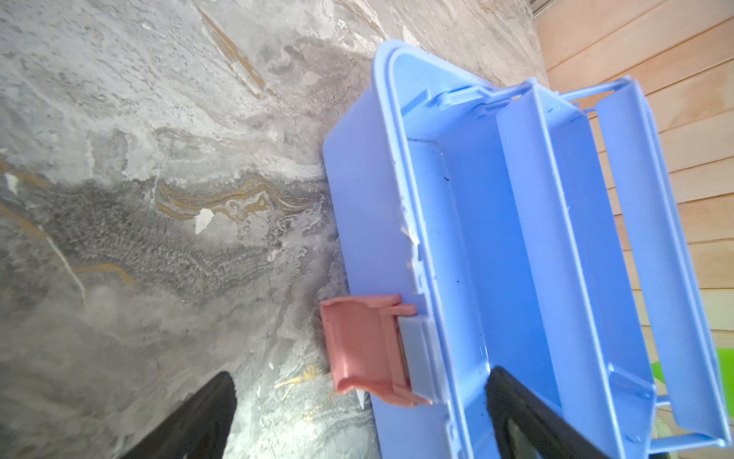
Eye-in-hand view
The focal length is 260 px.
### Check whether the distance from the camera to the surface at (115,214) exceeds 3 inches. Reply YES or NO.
YES

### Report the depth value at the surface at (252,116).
15.3 centimetres or so.

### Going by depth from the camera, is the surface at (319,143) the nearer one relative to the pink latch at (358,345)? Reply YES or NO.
NO

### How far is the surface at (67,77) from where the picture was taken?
About 11.0 centimetres from the camera.

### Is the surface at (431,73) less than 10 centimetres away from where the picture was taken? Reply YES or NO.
NO

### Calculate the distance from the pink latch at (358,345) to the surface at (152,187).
Roughly 12.3 centimetres.

